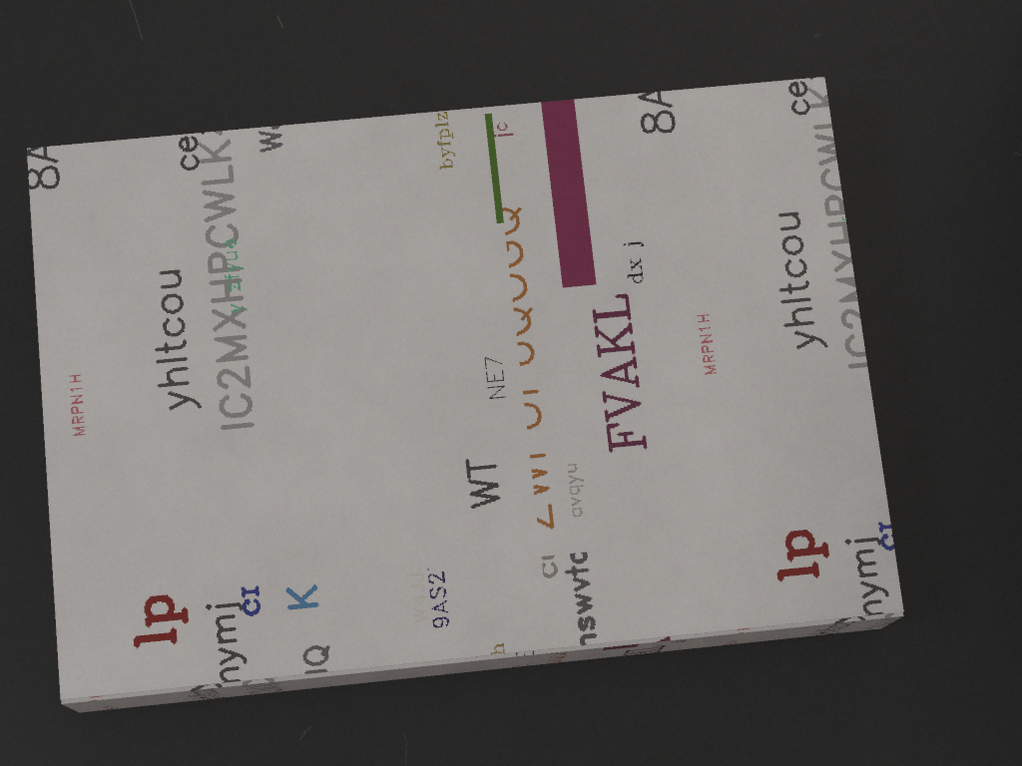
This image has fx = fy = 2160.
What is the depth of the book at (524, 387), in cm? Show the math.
Actual size: about 21.1 cm
Edges: (44, 431), (866, 356)
Apparent size = sqrt((866 - 44)^2 + (431 - 356)^2) = 825 px
Depth = focal length * actual size / apparent size = 2160 * 21.1 / 825 = 55.2 cm
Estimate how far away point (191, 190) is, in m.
0.563
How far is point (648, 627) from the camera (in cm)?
54.2
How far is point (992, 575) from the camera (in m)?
0.577
